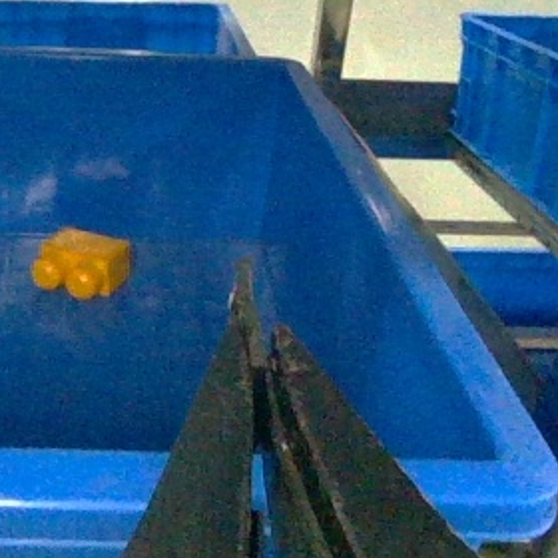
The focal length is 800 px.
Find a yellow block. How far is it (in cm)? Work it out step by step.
Pixel: (80, 264)
Opposite edges: (38, 254), (127, 276)
Apparent size = √((127 − 38)² + (276 − 254)²) = 92 px
True size ≈ 7.3 cm
Distance from the camera = focal length × true size / apparent size = 800 × 7.3 / 92 = 63.5 cm
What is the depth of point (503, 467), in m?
0.24
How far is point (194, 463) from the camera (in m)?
0.07
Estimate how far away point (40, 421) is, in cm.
51.0
